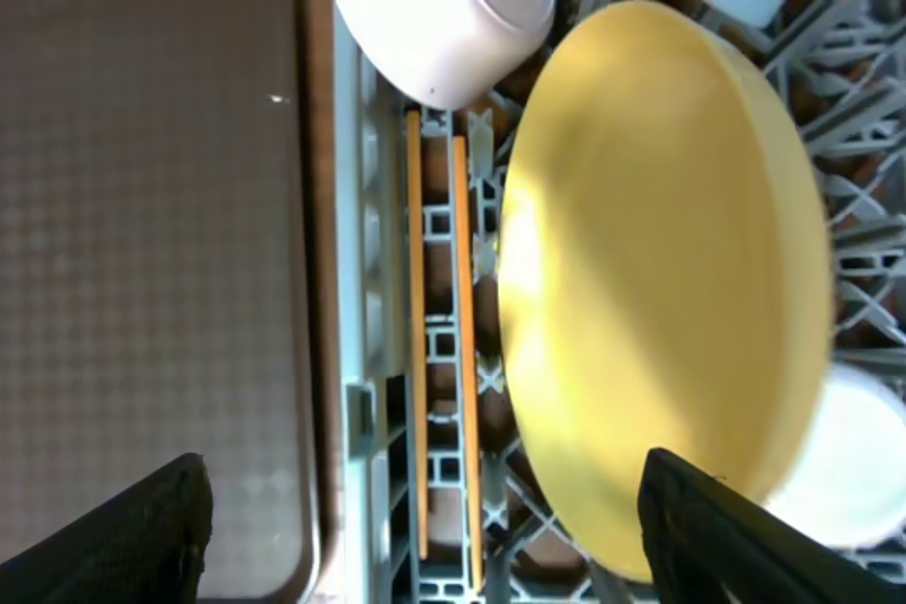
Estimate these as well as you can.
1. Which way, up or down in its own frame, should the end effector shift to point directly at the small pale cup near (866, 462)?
down
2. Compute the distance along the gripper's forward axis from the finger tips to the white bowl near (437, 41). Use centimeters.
17.3 centimeters
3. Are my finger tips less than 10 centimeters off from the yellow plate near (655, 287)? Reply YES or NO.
NO
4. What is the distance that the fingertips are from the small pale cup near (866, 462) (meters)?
0.156 meters
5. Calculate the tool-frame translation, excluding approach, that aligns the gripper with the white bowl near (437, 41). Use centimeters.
right 0.8 centimeters, up 7.5 centimeters
